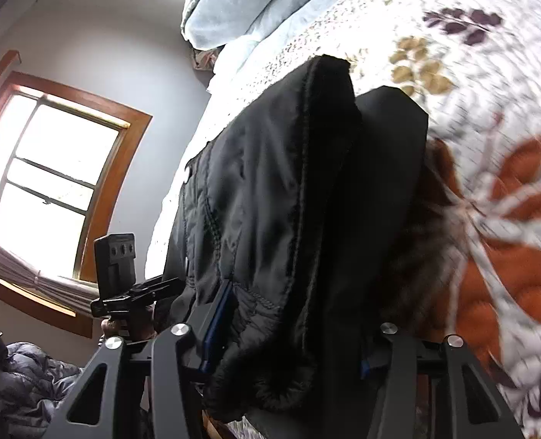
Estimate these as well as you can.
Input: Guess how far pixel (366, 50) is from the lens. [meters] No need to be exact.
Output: 0.21 meters
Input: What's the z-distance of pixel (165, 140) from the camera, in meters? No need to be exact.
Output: 1.67 meters
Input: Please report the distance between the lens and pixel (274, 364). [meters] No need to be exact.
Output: 0.08 meters
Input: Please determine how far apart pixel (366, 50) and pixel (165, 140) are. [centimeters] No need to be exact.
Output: 179 centimeters
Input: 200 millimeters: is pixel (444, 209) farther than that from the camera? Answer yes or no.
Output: No
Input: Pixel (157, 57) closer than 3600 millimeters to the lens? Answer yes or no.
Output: Yes
